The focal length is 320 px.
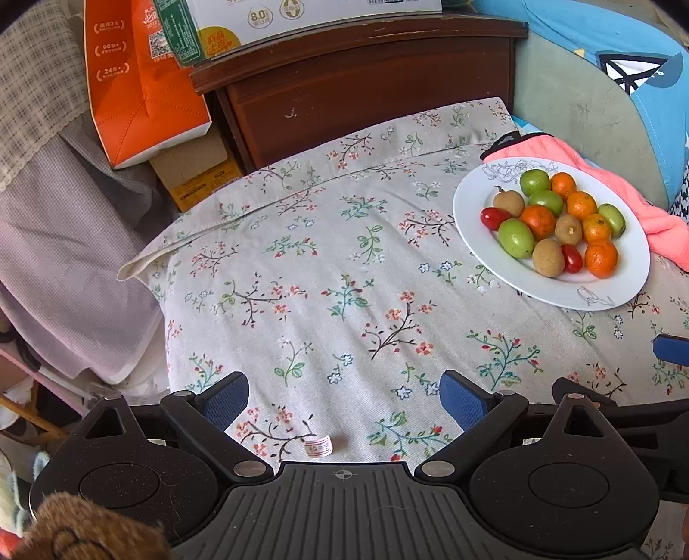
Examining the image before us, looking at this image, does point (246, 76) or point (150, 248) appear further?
point (150, 248)

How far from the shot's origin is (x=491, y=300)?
224 mm

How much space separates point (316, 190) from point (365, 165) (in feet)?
0.223

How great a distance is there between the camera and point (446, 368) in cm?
20.0

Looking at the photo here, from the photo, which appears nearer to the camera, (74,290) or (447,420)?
(447,420)

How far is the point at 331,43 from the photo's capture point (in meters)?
0.276

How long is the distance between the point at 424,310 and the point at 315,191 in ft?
0.671

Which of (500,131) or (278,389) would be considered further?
(500,131)

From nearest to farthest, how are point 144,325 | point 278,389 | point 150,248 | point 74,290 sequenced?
point 278,389, point 150,248, point 74,290, point 144,325

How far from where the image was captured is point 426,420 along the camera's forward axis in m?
0.182

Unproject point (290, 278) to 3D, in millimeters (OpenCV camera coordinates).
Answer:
(-47, -17, 276)

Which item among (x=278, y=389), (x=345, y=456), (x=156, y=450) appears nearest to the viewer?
(x=156, y=450)

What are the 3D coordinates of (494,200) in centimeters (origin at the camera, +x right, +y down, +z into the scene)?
(13.5, -8.8, 26.1)

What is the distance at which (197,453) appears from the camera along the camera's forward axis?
6.9cm

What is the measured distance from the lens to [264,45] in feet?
0.877

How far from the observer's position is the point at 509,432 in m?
0.075

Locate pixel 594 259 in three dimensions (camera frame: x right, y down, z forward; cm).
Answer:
(19.6, -3.0, 19.6)

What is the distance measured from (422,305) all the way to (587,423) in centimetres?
16.8

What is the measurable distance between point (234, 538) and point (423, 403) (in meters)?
0.166

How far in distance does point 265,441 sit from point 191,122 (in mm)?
414

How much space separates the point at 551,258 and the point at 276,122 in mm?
330

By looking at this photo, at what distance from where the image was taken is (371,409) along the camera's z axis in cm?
19.4

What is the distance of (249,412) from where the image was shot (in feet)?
0.674
